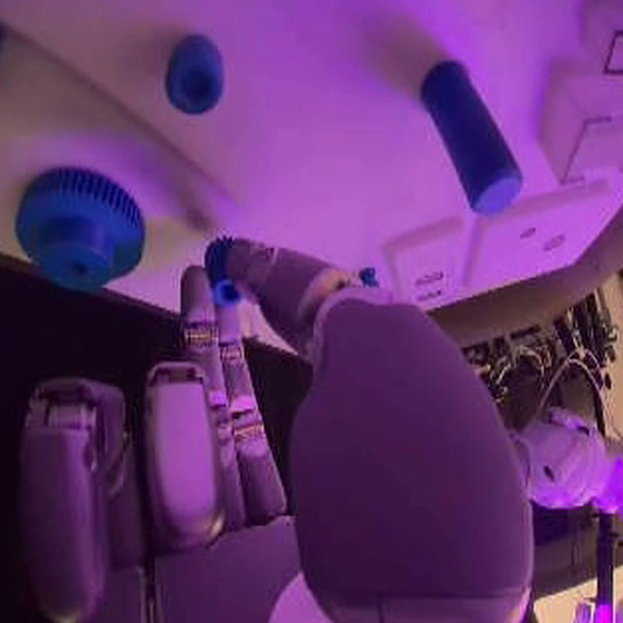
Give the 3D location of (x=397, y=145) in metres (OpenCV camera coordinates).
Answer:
(0.034, -0.053, 0.098)

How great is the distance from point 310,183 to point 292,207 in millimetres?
16

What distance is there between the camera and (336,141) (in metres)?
0.09

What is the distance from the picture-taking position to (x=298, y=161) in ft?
0.33

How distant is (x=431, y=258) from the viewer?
7.21 inches

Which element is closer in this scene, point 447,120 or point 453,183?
point 447,120

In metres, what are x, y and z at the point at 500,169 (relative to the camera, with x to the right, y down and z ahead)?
(0.048, -0.030, 0.057)

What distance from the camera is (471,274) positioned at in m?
0.22

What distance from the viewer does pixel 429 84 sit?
0.07 metres

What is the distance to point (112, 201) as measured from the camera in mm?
87

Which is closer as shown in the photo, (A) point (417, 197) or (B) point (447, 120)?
(B) point (447, 120)

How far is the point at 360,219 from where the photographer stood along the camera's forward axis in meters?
0.15

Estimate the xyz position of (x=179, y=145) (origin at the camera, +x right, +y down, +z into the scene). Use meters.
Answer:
(-0.041, -0.045, 0.076)

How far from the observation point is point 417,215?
149 millimetres

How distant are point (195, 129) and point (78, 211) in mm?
55

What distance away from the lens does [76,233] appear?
0.262 feet

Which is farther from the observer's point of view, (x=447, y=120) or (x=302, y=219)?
(x=302, y=219)

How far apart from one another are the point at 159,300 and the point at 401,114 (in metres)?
0.17

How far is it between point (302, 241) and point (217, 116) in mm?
88

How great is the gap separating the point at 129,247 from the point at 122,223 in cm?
1.3
